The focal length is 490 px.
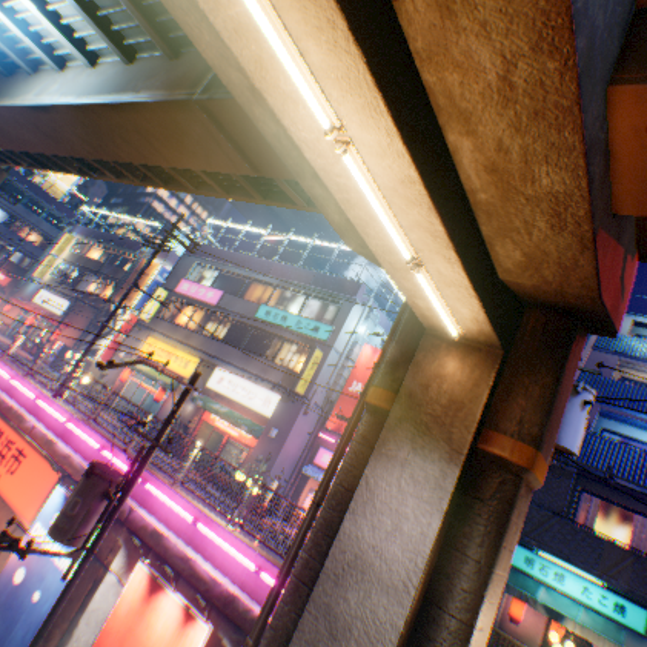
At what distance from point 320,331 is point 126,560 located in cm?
1609

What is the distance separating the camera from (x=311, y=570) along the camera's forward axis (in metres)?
8.91

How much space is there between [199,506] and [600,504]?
14.8 meters

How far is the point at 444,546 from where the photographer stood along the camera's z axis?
8.06 m

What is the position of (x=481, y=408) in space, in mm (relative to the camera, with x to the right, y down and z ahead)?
(2646, 1342, 8267)

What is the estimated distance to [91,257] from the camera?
167 ft

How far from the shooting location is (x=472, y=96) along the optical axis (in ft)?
14.5

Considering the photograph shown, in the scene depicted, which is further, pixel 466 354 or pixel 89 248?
pixel 89 248

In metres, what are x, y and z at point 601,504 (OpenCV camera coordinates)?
(10.53, 6.68, 19.03)

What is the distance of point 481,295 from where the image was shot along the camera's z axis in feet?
23.4

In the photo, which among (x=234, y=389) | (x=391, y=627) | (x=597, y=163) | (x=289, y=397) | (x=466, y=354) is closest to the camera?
(x=597, y=163)

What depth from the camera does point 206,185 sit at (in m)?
17.0

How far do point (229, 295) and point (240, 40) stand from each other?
29.1 meters

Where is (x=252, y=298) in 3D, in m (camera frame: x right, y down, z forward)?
(-4.55, -1.83, 32.72)

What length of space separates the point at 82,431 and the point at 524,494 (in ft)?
47.0

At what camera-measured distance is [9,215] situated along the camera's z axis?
194 feet

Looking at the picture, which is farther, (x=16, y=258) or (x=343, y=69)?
(x=16, y=258)

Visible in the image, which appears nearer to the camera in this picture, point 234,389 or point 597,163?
point 597,163

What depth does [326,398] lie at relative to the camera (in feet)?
91.7

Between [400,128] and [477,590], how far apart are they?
6.74 metres

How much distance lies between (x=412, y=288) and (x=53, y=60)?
11.9m

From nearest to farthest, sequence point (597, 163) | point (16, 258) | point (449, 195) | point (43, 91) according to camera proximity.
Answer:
point (597, 163) < point (449, 195) < point (43, 91) < point (16, 258)

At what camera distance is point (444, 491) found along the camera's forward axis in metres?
8.02
